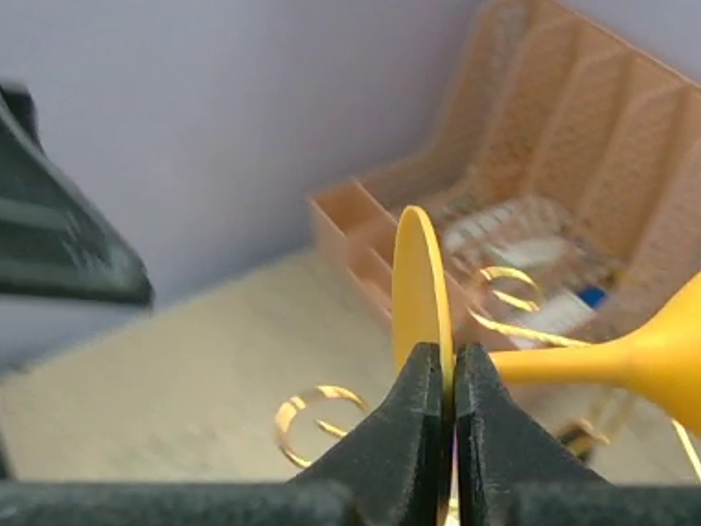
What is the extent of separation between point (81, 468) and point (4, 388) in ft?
0.468

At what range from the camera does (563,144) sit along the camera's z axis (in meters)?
0.803

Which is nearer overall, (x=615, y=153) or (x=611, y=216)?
(x=615, y=153)

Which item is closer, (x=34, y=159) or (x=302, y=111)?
(x=34, y=159)

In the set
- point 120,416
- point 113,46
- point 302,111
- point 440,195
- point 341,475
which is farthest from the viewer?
point 440,195

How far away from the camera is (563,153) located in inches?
32.00

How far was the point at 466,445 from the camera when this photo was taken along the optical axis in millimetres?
93

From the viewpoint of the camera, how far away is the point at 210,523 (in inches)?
1.37

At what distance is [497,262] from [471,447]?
74.3 cm

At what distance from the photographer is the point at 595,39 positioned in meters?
0.784

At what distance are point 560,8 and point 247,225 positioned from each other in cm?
45.7

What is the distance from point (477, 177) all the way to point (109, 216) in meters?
0.437

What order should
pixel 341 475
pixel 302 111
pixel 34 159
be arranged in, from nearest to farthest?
pixel 341 475 → pixel 34 159 → pixel 302 111

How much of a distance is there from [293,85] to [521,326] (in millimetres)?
372

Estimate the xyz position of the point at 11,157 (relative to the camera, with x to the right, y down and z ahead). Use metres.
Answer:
(-0.124, -0.039, 0.288)

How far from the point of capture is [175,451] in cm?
73.4

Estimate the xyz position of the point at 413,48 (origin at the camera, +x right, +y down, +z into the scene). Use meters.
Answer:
(0.078, -0.262, 0.888)

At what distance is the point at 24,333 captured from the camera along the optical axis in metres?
0.830

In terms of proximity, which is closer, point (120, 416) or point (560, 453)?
point (560, 453)

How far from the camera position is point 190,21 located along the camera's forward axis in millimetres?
729

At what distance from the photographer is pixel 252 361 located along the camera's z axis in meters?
0.809

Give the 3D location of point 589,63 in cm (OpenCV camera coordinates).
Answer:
(25.2, -21.2, 74.0)

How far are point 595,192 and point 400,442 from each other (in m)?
0.711
